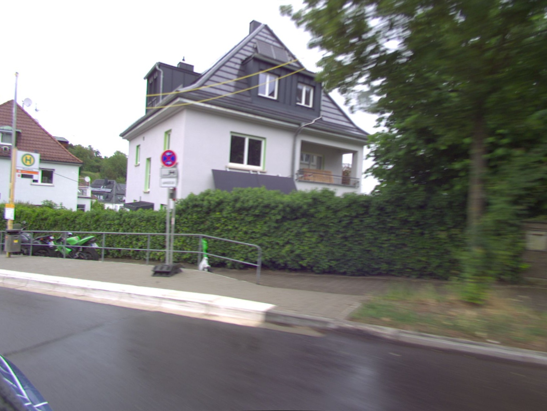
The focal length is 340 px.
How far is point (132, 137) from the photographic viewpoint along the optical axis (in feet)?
65.4

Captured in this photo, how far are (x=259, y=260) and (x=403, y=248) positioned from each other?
13.9 feet

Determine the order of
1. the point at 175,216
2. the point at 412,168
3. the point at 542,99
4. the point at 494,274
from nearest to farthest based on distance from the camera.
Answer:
the point at 542,99, the point at 494,274, the point at 412,168, the point at 175,216

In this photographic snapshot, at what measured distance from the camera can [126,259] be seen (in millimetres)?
13248

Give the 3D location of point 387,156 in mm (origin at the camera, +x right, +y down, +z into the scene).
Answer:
(2958, -1241, 8735)

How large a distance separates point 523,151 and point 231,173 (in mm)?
10191

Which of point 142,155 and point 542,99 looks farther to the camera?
point 142,155

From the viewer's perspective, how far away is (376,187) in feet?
38.4

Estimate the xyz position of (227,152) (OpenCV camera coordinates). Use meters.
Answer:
(-1.77, -2.00, 13.25)

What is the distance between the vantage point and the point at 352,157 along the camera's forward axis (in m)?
17.4

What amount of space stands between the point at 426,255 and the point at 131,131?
54.1ft

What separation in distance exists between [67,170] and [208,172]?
2332 cm

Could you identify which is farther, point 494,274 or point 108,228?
point 108,228

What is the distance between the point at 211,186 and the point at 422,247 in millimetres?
7714

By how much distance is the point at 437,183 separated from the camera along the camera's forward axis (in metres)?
9.01

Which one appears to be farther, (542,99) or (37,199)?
(37,199)

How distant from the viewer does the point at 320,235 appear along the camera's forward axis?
9.80m

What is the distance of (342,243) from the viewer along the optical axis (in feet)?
31.2

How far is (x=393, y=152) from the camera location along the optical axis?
8.67 meters

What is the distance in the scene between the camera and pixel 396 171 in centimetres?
948

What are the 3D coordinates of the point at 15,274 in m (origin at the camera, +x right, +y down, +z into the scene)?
(-6.07, 1.58, 8.23)

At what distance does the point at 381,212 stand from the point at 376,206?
0.70 feet

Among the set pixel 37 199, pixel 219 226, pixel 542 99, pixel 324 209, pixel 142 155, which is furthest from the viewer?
pixel 37 199
